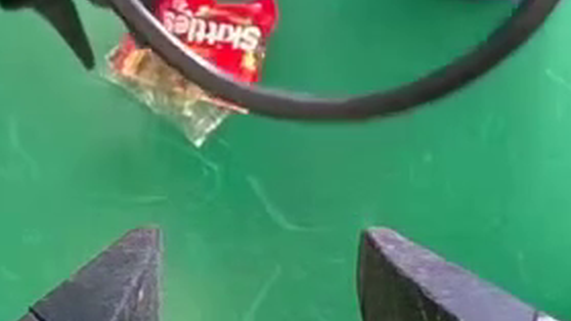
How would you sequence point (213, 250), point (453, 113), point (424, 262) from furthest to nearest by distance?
point (453, 113) > point (213, 250) > point (424, 262)

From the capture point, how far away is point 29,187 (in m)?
0.353

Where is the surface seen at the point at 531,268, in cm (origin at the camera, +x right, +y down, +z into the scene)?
(11.8, 5.3, 34.0)

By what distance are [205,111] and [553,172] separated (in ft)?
0.606

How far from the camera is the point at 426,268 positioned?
0.091m

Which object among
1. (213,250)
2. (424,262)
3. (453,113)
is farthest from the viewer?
(453,113)

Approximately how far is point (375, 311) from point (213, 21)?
298mm

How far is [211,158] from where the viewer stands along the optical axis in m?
0.361

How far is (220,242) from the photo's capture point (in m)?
0.343

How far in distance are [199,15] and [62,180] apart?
0.121 metres

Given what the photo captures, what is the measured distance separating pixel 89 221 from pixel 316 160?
125mm

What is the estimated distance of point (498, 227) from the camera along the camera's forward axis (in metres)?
0.348

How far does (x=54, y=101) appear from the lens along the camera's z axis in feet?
1.223

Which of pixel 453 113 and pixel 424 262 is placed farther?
pixel 453 113

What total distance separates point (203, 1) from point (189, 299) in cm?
17.0

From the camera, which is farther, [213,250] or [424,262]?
[213,250]

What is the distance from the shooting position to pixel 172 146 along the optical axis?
0.363 metres

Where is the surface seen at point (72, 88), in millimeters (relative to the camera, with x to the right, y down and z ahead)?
(-124, -42, 376)

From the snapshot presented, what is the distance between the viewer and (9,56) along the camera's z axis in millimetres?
384

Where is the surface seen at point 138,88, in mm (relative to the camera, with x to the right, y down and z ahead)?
(-85, -41, 373)

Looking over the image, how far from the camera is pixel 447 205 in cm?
35.2

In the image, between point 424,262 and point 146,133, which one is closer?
point 424,262

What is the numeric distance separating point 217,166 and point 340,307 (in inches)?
3.82
